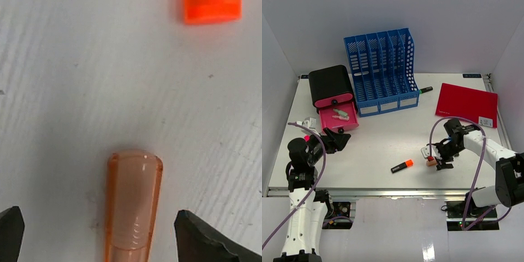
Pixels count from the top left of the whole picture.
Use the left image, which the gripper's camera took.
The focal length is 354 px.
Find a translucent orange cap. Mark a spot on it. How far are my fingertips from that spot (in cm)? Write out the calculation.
Where the fingertips would meet: pixel (97, 217), depth ~ 14.9 cm
Translucent orange cap: pixel (132, 237), depth ~ 17.9 cm
Forward = object depth - fingertip depth = 17.9 - 14.9 = 3.0 cm
Right of the fingertips ~ 1.6 cm
Down from the fingertips ~ 1.3 cm
Straight-line distance = sqrt(forward**2 + right**2 + down**2) = sqrt(3.0**2 + 1.6**2 + 1.3**2) = 3.6 cm
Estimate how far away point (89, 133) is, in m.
0.174
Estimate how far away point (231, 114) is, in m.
0.177
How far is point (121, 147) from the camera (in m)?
0.177
